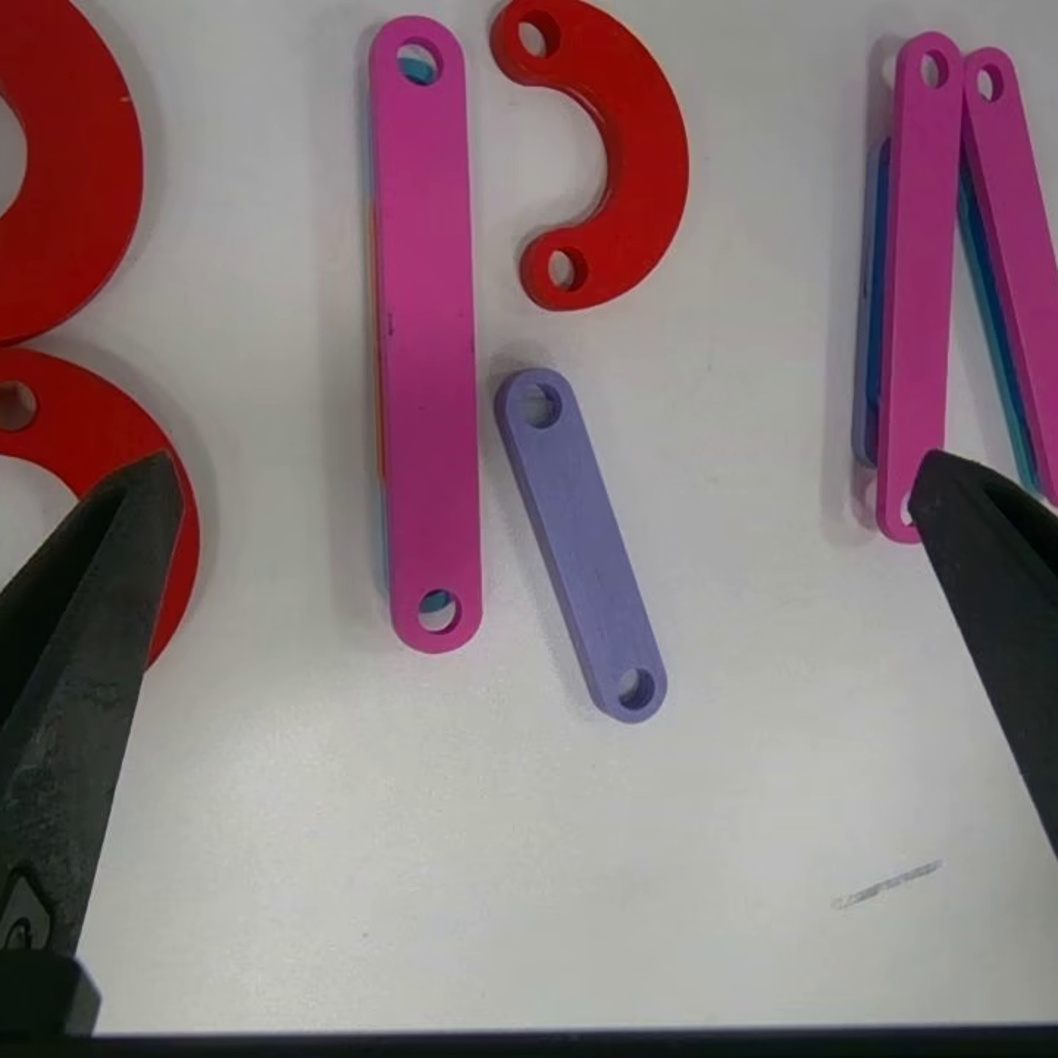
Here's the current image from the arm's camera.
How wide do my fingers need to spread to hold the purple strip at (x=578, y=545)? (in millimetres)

20 mm or so.

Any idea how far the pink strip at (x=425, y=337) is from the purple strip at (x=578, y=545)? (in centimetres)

Somewhere around 5.9 cm.

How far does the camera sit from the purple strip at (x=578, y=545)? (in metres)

Depth: 0.218 m.

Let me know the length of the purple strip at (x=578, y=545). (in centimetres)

Around 8.8 cm, longest side.

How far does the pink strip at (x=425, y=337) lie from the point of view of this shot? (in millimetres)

Roughly 197 mm.

